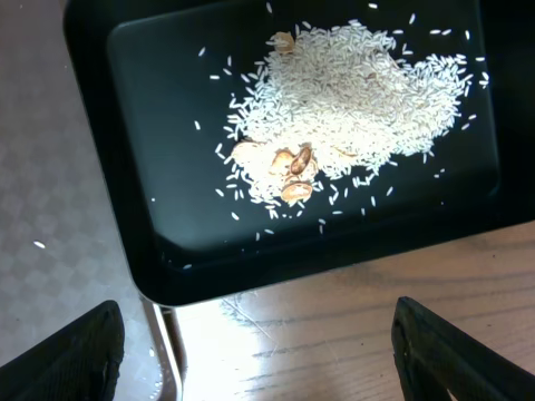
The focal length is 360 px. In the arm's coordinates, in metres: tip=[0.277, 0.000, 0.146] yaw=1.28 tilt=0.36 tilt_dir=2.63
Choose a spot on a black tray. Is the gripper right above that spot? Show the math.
Black tray: at (136, 40)
Going straight down, the gripper lands at: (233, 231)
Offset right in the picture ≈ -0.063 m
Offset up in the picture ≈ 0.125 m
Picture right, in the arm's axes = (cos(yaw), sin(yaw)) = (cos(1.28), sin(1.28)) = (0.287, 0.958)
Picture up, in the arm's axes = (-sin(yaw), cos(yaw)) = (-0.958, 0.287)
Move = offset right × picture right + offset up × picture up = -0.063 × (0.287, 0.958) + 0.125 × (-0.958, 0.287) = (-0.138, -0.024) m
Goal = tip + move = (0.277, 0.000) + (-0.138, -0.024) = (0.139, -0.024) m
Length of the move = √((-0.138)² + (-0.024)²) = 0.140 m
Lined up (within 0.02 m)? 0.140 ≥ 0.02, so no
